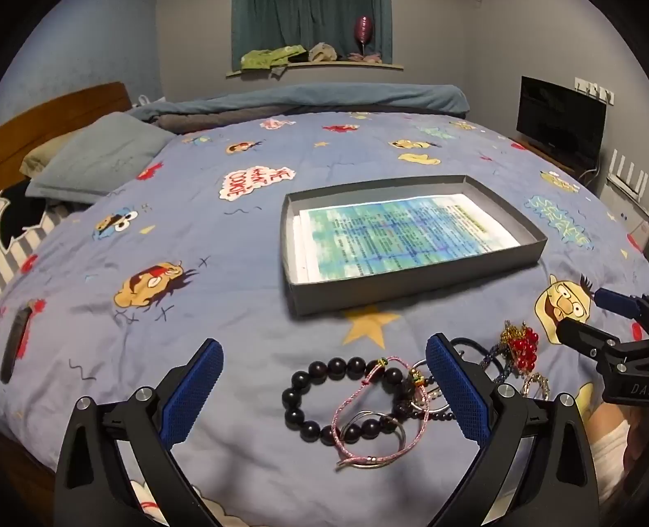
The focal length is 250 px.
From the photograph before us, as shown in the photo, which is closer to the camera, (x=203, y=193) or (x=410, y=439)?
(x=410, y=439)

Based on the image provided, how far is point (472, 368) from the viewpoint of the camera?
0.233 ft

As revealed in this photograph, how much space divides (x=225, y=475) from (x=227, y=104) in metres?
1.327

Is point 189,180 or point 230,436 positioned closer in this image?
point 230,436

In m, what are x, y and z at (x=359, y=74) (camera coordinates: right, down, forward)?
(0.320, -1.737, 1.834)

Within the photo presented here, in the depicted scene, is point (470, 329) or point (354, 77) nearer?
point (470, 329)

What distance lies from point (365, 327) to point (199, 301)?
0.529 feet

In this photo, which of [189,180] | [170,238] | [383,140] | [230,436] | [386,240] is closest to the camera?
[230,436]

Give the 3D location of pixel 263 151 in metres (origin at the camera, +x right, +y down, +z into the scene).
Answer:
(-0.165, -0.303, 0.621)

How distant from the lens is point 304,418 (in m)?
0.159

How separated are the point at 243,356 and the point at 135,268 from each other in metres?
0.235

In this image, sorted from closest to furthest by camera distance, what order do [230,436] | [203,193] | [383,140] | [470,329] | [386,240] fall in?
1. [230,436]
2. [470,329]
3. [386,240]
4. [203,193]
5. [383,140]

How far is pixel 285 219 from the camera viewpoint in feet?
0.990

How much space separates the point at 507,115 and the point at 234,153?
1.982 metres

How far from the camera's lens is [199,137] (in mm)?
823

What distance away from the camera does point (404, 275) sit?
0.198m

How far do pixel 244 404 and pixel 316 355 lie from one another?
69 mm

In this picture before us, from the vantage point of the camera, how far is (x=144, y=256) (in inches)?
11.92

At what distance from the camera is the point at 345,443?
147 millimetres

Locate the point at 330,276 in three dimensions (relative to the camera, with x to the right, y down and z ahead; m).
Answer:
(0.005, 0.012, 0.248)

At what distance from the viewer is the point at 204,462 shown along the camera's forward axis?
12.5cm

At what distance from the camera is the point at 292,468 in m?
0.130

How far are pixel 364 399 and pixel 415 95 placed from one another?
1.362 meters
